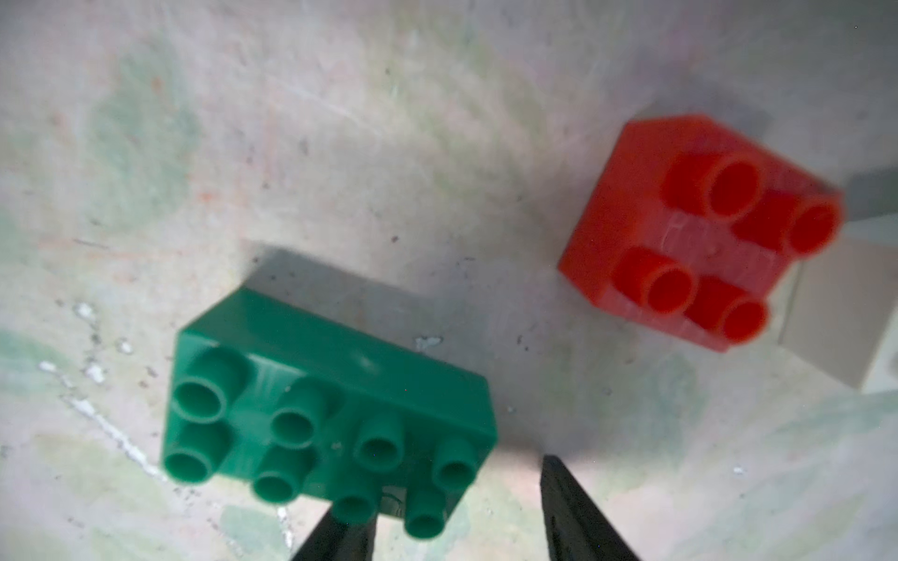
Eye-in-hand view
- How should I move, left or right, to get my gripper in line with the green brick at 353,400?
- Left
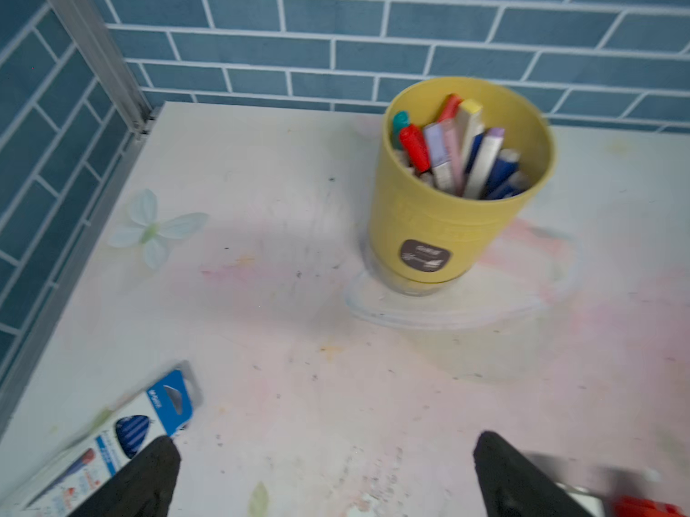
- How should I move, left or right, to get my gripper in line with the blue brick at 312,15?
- Left
